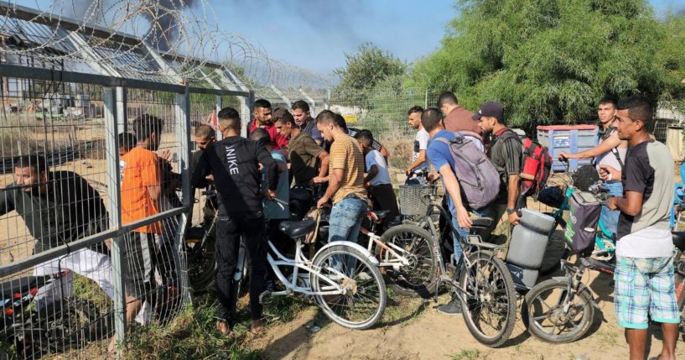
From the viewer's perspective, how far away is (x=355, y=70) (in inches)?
1334

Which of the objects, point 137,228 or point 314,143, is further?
point 314,143

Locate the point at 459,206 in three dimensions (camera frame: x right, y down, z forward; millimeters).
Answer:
(934, 207, 4035)

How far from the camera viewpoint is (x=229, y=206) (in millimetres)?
4137

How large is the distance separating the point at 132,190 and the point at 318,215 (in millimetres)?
1725

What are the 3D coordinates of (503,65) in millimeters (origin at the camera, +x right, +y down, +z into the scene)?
(5043, -3572, 15891)

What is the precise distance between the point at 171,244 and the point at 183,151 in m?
0.83

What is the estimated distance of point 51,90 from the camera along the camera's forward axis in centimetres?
310

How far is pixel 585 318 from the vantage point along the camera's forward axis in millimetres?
4031

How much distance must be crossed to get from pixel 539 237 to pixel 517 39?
12.4m

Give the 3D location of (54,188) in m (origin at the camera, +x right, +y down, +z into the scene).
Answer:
(-1.83, 0.05, 3.24)

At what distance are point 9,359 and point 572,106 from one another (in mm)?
14673

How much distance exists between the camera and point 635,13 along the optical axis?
15.3 metres

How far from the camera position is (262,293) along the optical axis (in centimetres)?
441

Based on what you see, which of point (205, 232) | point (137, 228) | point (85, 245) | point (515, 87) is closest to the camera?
point (85, 245)

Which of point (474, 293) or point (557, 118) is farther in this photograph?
point (557, 118)

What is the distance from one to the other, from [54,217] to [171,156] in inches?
51.6

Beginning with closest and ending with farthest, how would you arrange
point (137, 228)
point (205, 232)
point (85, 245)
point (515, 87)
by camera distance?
1. point (85, 245)
2. point (137, 228)
3. point (205, 232)
4. point (515, 87)

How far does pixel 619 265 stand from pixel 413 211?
3.24m

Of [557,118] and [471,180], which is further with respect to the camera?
[557,118]

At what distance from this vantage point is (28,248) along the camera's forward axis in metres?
3.32

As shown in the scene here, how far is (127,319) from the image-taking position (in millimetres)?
3879

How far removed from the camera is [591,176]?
4.93 metres
